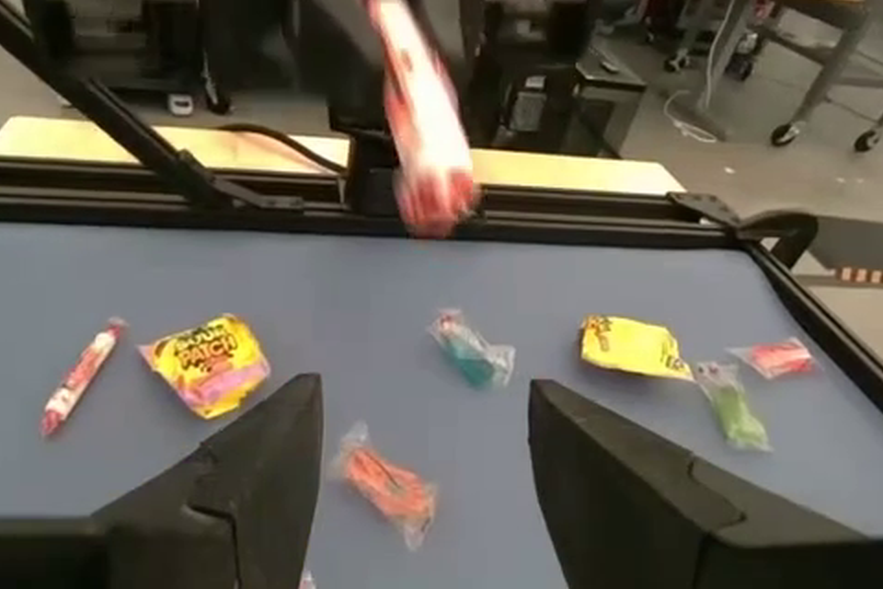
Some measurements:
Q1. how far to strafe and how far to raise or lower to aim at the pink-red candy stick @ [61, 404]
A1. Left: 19.0 centimeters, down: 12.2 centimeters

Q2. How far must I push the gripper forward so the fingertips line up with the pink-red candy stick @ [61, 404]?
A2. About 20.0 centimeters

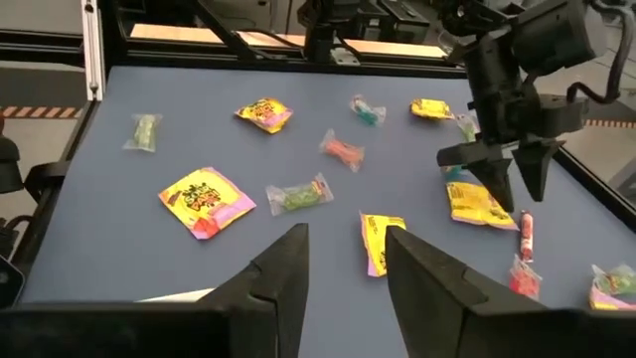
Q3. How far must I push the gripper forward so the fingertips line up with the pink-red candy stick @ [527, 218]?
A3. About 28.1 centimeters

